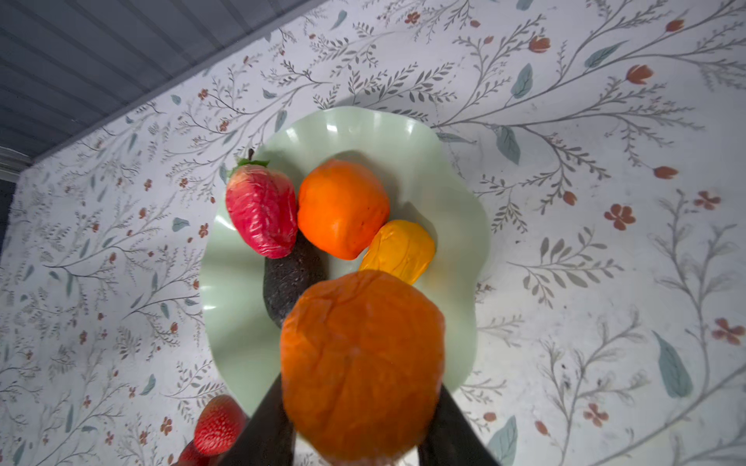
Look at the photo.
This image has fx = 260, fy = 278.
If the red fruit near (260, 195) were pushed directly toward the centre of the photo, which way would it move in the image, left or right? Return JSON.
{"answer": "right"}
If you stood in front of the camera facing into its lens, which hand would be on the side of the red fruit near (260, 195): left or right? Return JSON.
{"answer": "right"}
